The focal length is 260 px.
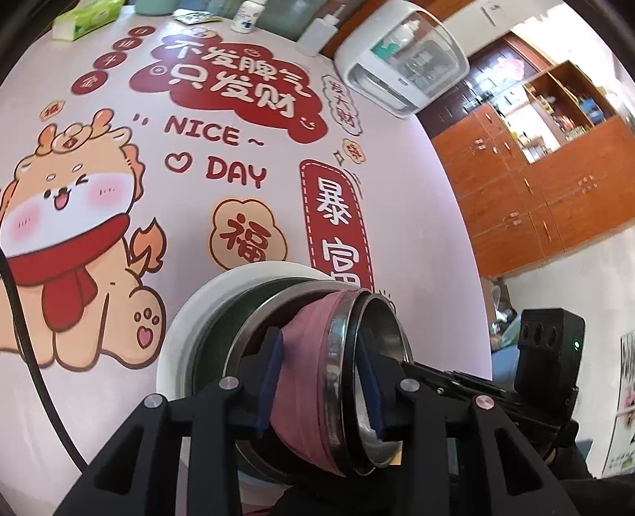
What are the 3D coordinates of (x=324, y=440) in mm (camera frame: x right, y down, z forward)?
(3, 82, 93)

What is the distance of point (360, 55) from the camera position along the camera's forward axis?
0.432 metres

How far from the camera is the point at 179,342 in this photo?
156 millimetres

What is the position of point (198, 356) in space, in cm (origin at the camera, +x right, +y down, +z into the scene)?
(-8.1, 6.6, 15.0)

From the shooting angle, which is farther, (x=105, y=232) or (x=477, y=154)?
(x=477, y=154)

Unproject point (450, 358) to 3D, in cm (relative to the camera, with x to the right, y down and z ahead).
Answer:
(23.2, 17.1, 37.5)

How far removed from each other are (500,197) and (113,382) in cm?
212.5

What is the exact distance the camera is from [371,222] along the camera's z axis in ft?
1.192

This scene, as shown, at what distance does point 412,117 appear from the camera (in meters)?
0.730

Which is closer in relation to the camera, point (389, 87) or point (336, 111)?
point (336, 111)

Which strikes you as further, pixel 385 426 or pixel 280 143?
pixel 280 143

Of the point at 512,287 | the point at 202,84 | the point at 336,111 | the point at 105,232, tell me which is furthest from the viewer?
the point at 512,287

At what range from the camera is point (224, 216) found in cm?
23.4

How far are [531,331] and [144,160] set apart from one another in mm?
404

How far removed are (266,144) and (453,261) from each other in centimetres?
43.1

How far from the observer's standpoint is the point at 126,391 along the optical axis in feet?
0.432

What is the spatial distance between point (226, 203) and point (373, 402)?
0.734 ft

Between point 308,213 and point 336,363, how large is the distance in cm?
22.0

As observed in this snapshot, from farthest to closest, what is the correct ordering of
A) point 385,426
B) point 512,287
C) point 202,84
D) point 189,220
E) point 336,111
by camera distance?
point 512,287, point 336,111, point 202,84, point 189,220, point 385,426

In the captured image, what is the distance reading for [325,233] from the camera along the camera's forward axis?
303mm

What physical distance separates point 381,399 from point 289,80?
19.84 inches

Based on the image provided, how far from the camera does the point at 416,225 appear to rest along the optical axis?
44.4 cm

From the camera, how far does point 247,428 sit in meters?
0.059
